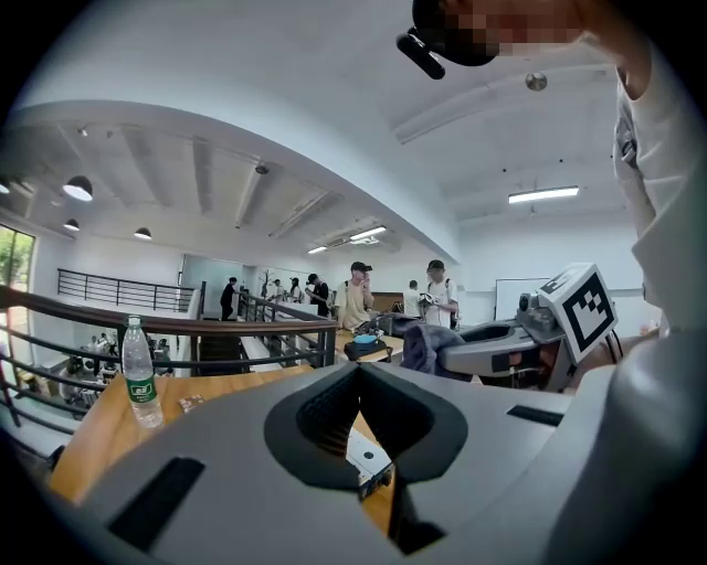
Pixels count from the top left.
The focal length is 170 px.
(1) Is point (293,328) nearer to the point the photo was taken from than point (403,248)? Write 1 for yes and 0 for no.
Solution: 1
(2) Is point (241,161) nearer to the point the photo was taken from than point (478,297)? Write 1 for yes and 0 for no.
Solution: 1
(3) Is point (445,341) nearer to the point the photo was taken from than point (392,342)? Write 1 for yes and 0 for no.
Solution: 1
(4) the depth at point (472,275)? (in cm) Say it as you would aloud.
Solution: Three hundred forty-one centimetres.
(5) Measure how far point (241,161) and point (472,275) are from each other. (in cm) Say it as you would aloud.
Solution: Five hundred fifty-two centimetres.
